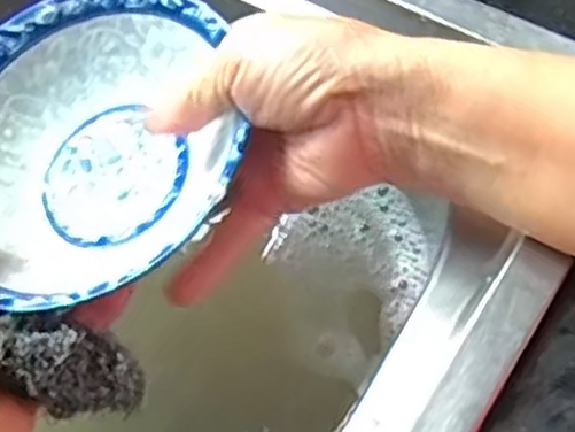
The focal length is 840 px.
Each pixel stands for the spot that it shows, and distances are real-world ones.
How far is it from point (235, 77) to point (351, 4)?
0.338 ft

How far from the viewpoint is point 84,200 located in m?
0.370

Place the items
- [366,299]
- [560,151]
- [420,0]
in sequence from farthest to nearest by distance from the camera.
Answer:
[366,299]
[420,0]
[560,151]

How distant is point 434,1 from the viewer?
1.191 feet

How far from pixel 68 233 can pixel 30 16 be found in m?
0.100

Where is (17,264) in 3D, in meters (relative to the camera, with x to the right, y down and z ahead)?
(-0.108, 0.019, 0.343)

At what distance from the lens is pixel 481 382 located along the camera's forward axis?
0.274 metres

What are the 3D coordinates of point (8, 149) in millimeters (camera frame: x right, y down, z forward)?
(-125, -30, 381)

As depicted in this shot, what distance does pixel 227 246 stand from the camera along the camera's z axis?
0.352 metres

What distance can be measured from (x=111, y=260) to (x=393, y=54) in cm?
14.6

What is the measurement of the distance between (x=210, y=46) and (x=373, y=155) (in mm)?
92

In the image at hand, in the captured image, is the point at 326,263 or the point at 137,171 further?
the point at 326,263

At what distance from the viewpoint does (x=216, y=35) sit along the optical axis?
0.344m

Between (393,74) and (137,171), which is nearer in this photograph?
(393,74)

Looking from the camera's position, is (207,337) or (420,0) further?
(207,337)

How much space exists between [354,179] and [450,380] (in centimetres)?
8.0

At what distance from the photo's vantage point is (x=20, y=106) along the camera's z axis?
38.5 centimetres

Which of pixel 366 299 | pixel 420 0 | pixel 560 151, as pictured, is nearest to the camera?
pixel 560 151

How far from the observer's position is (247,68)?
29.9 cm

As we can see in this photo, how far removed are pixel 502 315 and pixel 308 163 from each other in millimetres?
87

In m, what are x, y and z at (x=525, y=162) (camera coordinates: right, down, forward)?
(0.080, -0.018, 0.280)

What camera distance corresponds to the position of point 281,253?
417 mm

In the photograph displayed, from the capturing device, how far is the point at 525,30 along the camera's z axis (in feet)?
1.158
